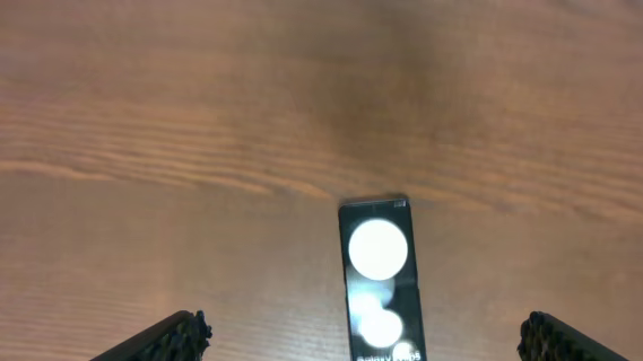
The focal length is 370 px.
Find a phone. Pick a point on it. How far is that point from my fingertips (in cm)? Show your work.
Where the fingertips would meet: at (360, 333), depth ≈ 9.5 cm
Phone: at (388, 348), depth ≈ 33.9 cm
Forward = object depth − fingertip depth = 33.9 − 9.5 = 24.4 cm
Right of the fingertips ≈ 2.3 cm
Down from the fingertips ≈ 10.0 cm
Total distance = √(forward² + right² + down²) = √(24.4² + 2.3² + 10.0²) = 26.5 cm
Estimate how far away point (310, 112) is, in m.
0.372
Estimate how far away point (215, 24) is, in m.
0.382
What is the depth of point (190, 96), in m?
0.373
